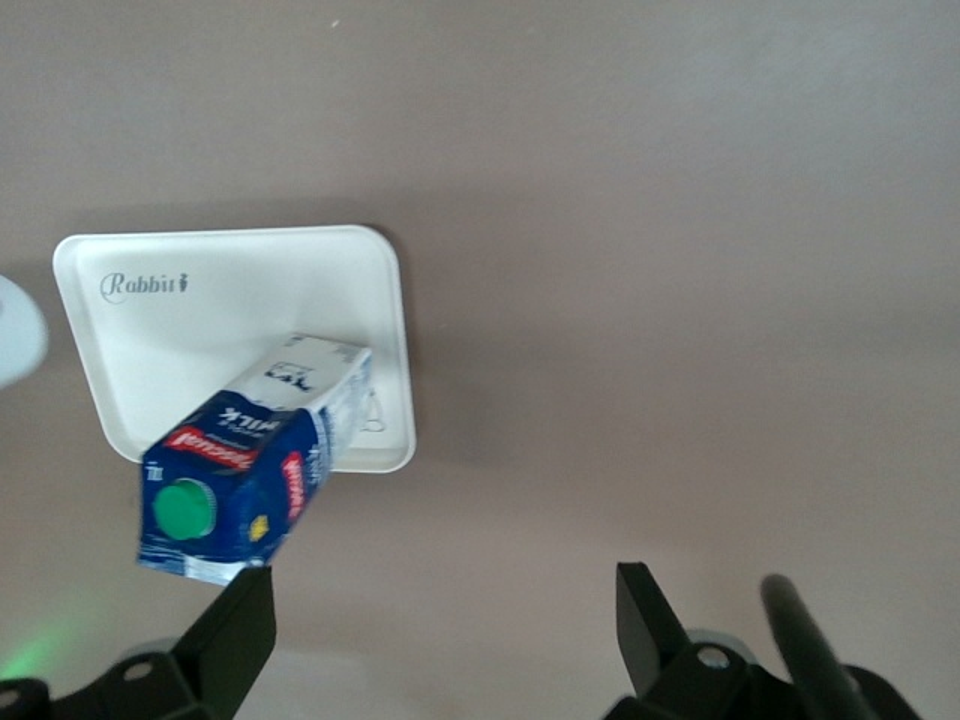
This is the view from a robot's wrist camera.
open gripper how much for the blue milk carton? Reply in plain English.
Roughly 9.2 centimeters.

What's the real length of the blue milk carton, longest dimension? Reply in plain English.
I make the blue milk carton about 20.4 centimeters.

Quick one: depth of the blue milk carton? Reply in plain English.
That's 32.1 centimeters.

